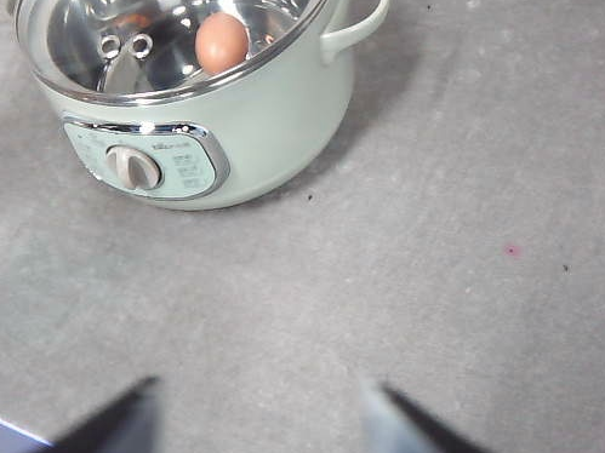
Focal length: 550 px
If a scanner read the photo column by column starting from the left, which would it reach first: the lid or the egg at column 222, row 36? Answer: The lid
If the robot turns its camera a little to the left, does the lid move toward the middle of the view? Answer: Yes
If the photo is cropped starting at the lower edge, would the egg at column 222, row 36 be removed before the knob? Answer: No
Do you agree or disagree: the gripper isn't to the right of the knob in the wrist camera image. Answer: Disagree
